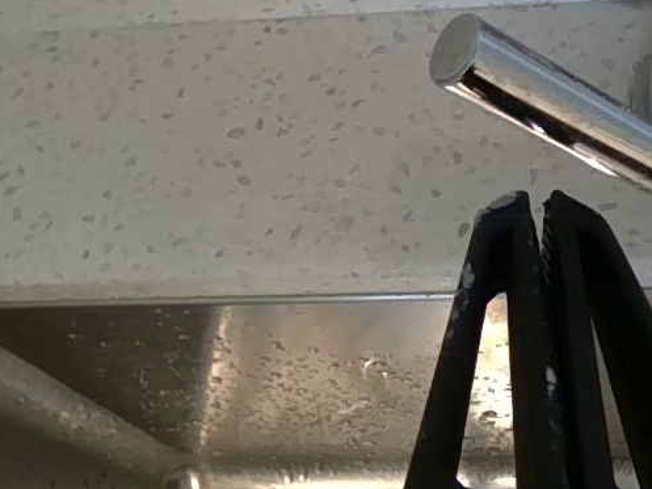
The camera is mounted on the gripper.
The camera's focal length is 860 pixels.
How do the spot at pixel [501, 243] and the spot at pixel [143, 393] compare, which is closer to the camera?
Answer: Of the spot at pixel [501, 243] and the spot at pixel [143, 393], the shallower in depth is the spot at pixel [501, 243].
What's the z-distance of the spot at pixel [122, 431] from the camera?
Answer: The spot at pixel [122, 431] sits 374 millimeters from the camera.
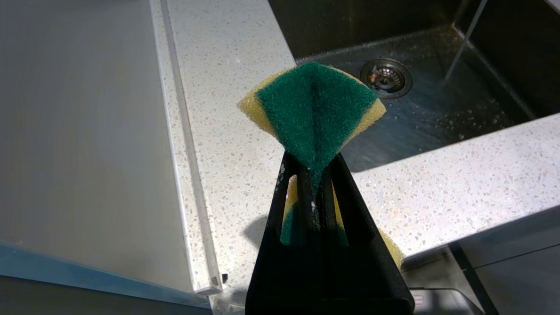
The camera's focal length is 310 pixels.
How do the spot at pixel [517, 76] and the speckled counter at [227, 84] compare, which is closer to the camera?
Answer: Of the spot at pixel [517, 76] and the speckled counter at [227, 84], the shallower in depth is the speckled counter at [227, 84].
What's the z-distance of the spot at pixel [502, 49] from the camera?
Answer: The spot at pixel [502, 49] sits 634 millimeters from the camera.
